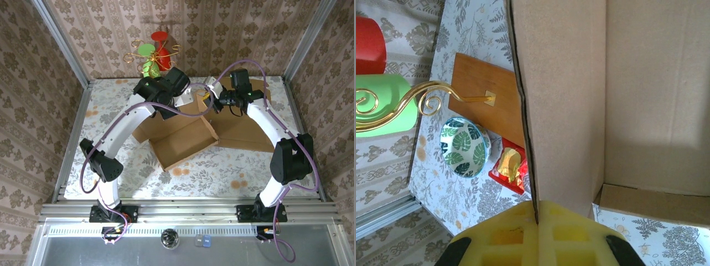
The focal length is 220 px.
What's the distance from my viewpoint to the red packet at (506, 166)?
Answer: 41.3 centimeters
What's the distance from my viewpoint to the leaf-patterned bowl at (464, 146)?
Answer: 46.8 centimeters
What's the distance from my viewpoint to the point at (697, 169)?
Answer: 27.6 centimeters
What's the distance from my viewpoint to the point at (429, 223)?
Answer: 66.5 centimeters
